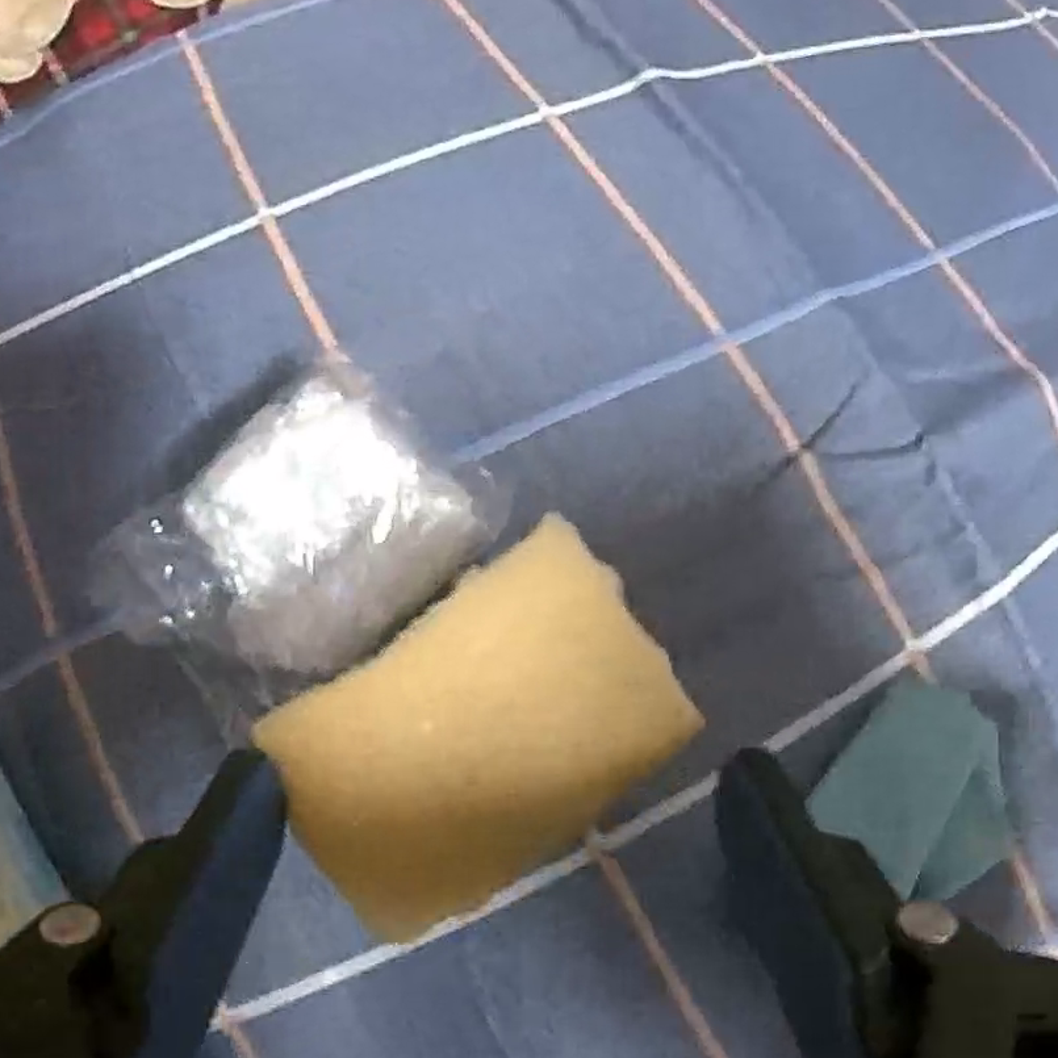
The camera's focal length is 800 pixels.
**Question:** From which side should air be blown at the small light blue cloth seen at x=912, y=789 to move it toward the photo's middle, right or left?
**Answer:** Right

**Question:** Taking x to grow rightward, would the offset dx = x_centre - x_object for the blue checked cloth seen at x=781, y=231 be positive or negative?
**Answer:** Negative

